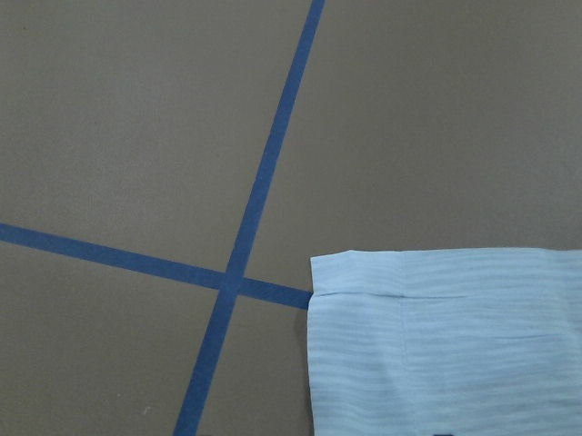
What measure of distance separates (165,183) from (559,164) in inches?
9.62

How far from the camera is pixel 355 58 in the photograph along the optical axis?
30.7cm

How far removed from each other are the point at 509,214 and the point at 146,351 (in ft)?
0.698

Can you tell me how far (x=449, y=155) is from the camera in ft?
0.874

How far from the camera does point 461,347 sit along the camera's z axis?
20.7 centimetres

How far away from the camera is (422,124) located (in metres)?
0.278

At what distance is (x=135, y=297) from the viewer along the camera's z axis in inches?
8.64

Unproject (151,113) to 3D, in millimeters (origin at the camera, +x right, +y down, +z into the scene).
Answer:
(-92, -70, 279)

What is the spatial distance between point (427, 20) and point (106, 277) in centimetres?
29.6

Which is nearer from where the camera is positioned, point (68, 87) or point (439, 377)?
point (439, 377)

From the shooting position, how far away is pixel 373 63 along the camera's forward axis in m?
0.305

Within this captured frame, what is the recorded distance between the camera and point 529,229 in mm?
242

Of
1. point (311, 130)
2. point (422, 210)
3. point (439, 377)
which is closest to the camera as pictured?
point (439, 377)

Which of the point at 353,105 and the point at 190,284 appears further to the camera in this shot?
the point at 353,105

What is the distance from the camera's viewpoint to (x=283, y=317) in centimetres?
21.6

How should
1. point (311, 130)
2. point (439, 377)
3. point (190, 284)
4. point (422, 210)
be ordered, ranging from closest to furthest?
point (439, 377) < point (190, 284) < point (422, 210) < point (311, 130)

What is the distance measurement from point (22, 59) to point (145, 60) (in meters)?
0.089

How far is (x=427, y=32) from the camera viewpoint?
0.322 meters

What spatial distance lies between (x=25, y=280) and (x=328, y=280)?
160 millimetres

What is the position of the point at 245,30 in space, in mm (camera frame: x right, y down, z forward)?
(-35, -144, 320)

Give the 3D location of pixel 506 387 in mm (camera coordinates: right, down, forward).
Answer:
(101, 79, 198)

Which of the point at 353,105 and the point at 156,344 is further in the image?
the point at 353,105

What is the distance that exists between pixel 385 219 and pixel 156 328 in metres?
0.137
